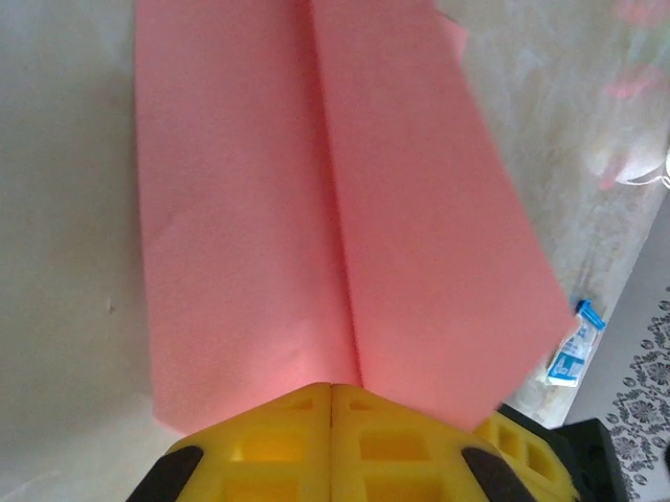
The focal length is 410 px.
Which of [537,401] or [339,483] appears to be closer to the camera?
[339,483]

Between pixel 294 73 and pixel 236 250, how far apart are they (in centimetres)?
4.1

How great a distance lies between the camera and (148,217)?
79mm

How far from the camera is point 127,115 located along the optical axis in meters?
0.070

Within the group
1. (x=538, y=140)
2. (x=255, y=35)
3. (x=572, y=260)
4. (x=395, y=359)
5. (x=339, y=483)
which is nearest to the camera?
(x=339, y=483)

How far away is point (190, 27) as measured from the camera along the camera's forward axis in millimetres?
72

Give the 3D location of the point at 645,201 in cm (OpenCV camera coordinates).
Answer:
(33.7, -5.7, 43.2)

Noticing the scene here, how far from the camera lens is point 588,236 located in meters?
0.316

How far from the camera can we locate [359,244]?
11.3cm

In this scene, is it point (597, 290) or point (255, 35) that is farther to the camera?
point (597, 290)

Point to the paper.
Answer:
(419, 231)

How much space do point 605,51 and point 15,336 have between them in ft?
0.887

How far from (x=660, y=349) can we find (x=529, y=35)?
1.959 ft

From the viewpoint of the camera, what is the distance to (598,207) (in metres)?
0.307

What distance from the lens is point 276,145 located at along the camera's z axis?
9.3cm

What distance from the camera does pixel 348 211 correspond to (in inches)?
4.34

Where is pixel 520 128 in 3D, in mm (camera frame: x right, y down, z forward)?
(82, -54, 174)

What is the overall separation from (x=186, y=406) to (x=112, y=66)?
7.6cm
